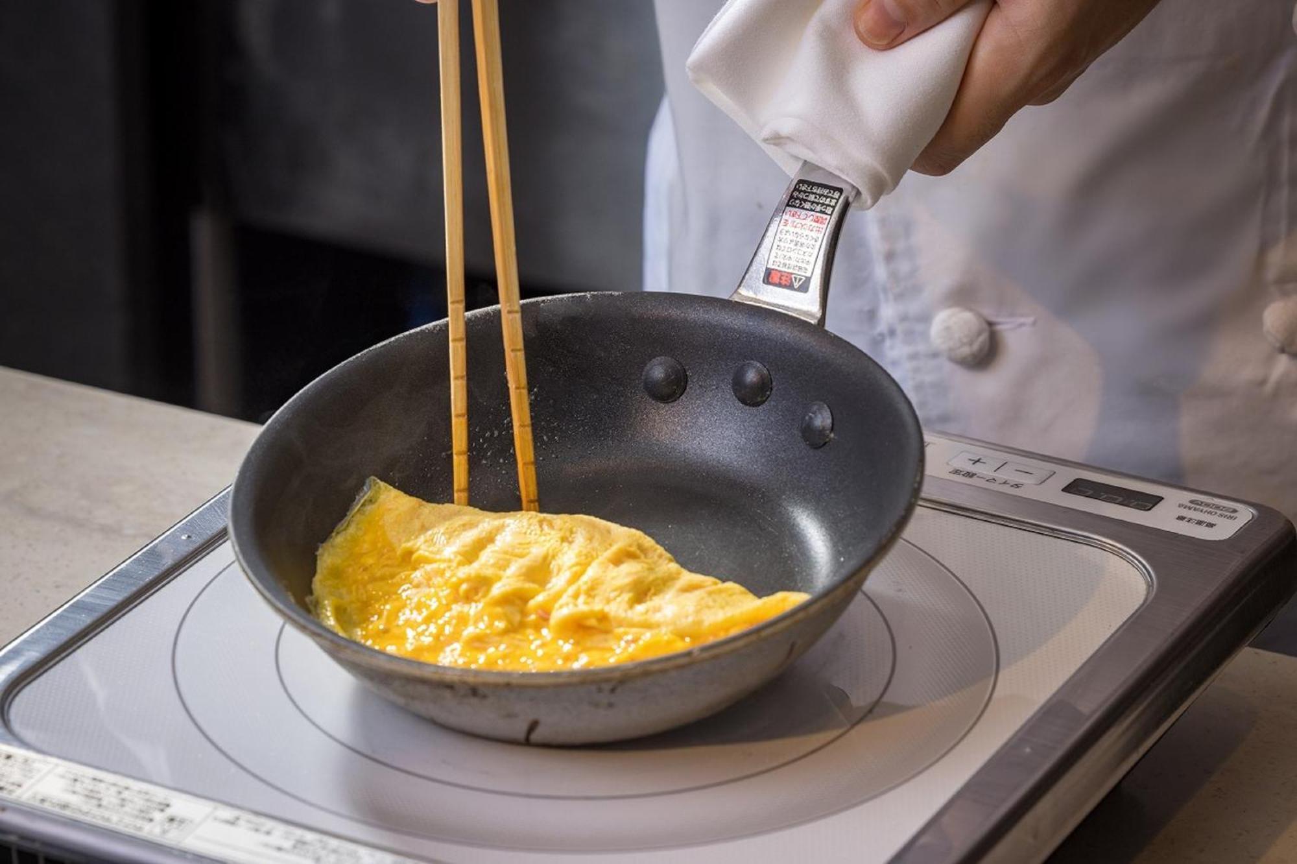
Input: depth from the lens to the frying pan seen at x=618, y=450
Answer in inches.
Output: 28.7 inches.
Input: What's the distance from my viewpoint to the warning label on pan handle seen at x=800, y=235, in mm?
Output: 719 millimetres.
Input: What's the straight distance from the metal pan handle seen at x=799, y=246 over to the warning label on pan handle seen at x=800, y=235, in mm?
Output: 5 millimetres.
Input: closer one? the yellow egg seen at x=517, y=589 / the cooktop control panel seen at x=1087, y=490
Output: The yellow egg.
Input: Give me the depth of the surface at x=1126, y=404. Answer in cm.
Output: 85.9 centimetres.
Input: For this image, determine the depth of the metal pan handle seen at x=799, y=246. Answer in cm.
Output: 71.6 centimetres.
